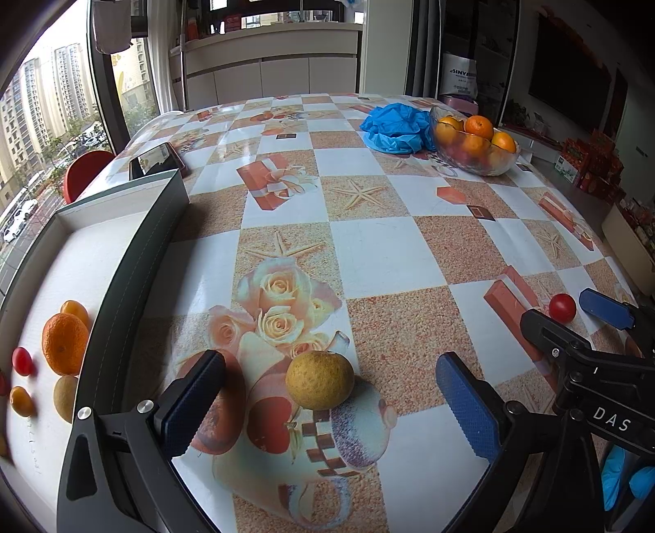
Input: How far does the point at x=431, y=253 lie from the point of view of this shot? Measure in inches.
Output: Maybe 6.3 inches.
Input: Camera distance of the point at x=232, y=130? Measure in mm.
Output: The depth is 318 millimetres.
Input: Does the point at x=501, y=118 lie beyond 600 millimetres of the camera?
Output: yep
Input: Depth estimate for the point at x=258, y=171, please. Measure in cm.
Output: Around 22.5 centimetres.
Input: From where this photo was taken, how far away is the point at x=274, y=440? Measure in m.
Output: 0.091 metres from the camera.
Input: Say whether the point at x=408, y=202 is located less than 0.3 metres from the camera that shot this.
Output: yep
